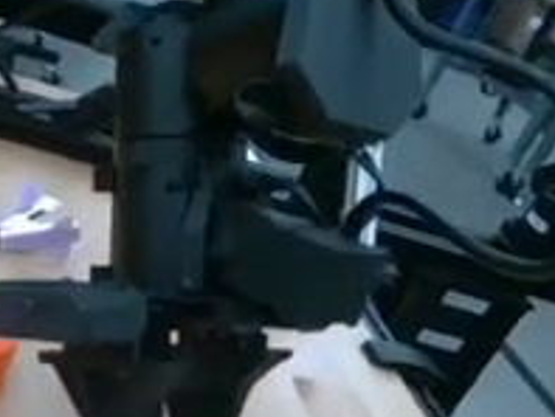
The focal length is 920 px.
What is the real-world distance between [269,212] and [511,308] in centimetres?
56.1

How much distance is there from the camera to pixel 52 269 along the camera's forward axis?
540 mm

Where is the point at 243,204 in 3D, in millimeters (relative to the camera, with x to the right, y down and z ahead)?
(-15, -1, 373)

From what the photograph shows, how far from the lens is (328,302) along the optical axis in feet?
1.177

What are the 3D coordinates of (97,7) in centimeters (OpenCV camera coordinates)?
(-20.2, -22.3, 101.4)

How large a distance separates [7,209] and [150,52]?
253mm

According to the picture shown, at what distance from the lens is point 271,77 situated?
33.9cm

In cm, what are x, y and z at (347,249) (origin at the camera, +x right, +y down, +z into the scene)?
(2.4, 1.6, 35.9)

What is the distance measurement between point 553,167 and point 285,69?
2.077 ft

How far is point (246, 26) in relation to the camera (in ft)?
1.146

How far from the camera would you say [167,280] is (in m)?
0.367

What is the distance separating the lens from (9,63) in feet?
2.786

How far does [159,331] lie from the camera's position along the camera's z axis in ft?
1.165

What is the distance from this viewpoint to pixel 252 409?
0.496 metres

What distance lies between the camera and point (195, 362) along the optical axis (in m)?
0.410
